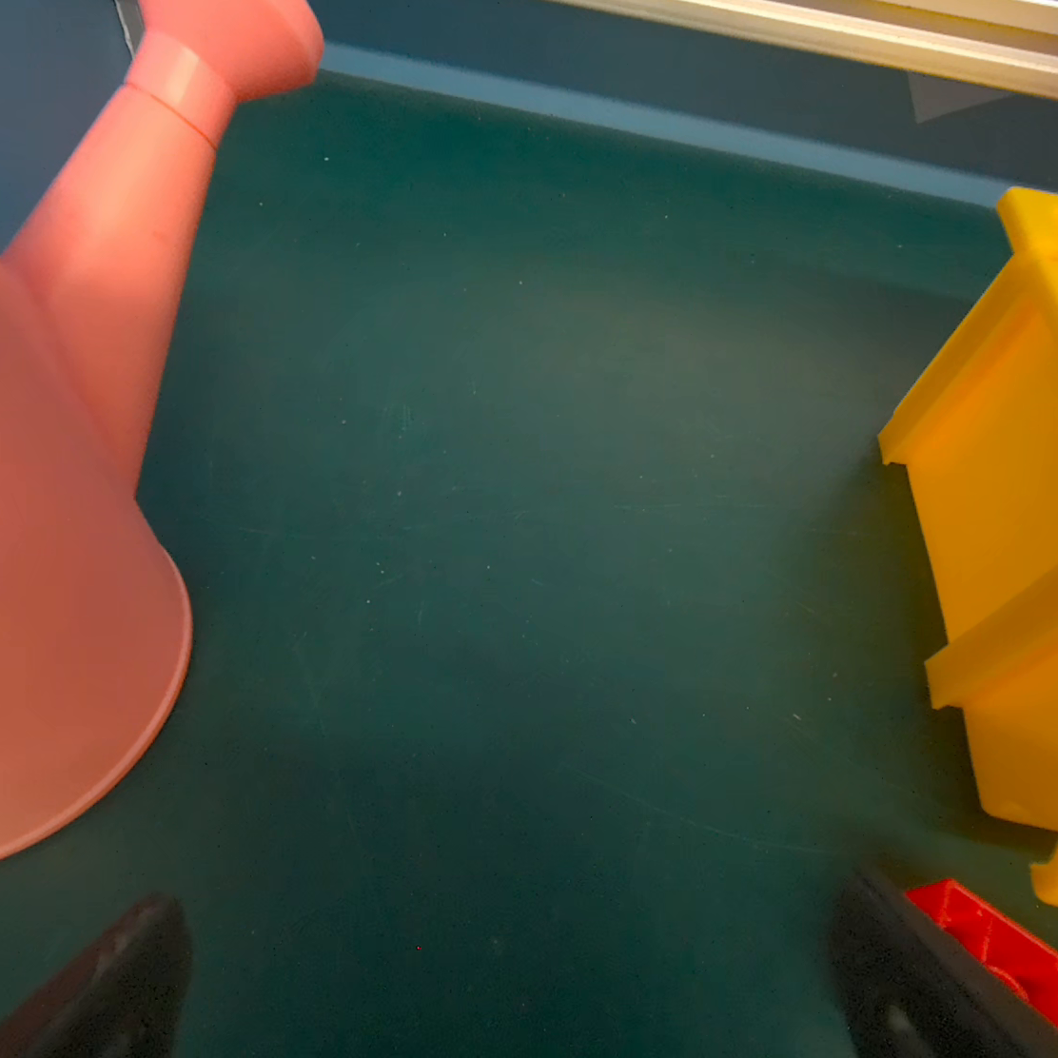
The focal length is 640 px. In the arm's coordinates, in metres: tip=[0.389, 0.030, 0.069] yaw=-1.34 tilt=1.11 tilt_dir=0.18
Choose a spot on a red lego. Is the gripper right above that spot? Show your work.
Red lego: pixel (1031, 963)
Going straight down, the gripper lands at: (476, 923)
Gap right in the image ≈ 0.113 m
Gap up in the image ≈ -0.008 m
Image right, in the arm's axes = (cos(yaw), sin(yaw)) = (cos(-1.34), sin(-1.34)) = (0.229, -0.973)
Image up, in the arm's axes = (-sin(yaw), cos(yaw)) = (0.973, 0.229)
Move = gap right × image right + gap up × image up = 0.113 × (0.229, -0.973) + (-0.008) × (0.973, 0.229) = (0.018, -0.112) m
New position = tip + move = (0.389, 0.030) + (0.018, -0.112) = (0.407, -0.082) m
Distance to move = √(0.018² + (-0.112)²) = 0.113 m
Lined up (within 0.02 m)? 0.113 ≥ 0.02, so no
